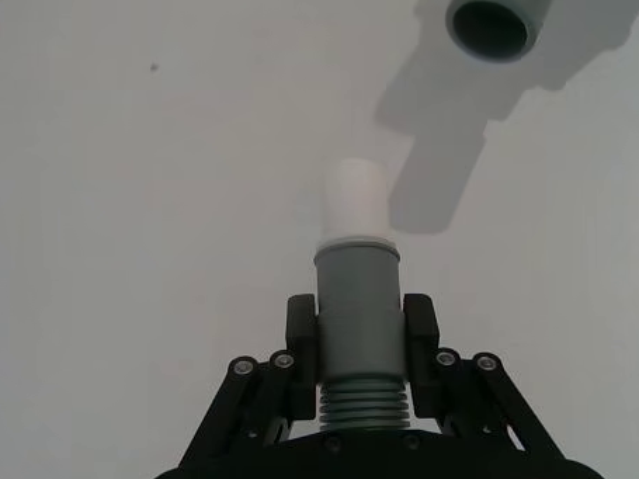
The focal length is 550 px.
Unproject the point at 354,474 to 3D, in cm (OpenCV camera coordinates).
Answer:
(0.7, 4.7, 11.0)

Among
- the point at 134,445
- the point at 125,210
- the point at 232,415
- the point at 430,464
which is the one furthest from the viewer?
the point at 125,210

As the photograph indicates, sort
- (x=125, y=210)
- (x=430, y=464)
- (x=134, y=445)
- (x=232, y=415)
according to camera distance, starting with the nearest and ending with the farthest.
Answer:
(x=430, y=464) → (x=232, y=415) → (x=134, y=445) → (x=125, y=210)

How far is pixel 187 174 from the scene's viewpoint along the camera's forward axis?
30.2 centimetres

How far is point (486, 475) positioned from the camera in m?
0.109

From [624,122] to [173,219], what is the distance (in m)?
0.229

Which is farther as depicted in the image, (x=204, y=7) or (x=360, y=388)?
(x=204, y=7)

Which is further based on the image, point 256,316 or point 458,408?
point 256,316

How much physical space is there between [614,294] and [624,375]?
34 millimetres

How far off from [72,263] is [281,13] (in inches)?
7.44

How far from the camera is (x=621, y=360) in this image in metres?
0.212

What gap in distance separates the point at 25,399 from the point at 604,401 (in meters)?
0.262

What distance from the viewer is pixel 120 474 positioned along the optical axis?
0.245 m

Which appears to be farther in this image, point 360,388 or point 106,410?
point 106,410

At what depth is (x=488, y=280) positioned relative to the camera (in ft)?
0.780

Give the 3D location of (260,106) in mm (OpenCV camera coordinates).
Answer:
(-32, -74, 309)

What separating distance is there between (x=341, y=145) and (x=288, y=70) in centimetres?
6.3

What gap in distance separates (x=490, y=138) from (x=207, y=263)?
152mm

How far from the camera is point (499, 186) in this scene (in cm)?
25.6

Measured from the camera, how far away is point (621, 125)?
0.257 m

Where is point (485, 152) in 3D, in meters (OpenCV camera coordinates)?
(0.080, -0.042, 0.265)

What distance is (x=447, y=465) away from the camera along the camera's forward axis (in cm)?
11.1

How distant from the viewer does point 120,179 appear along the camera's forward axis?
0.312 m
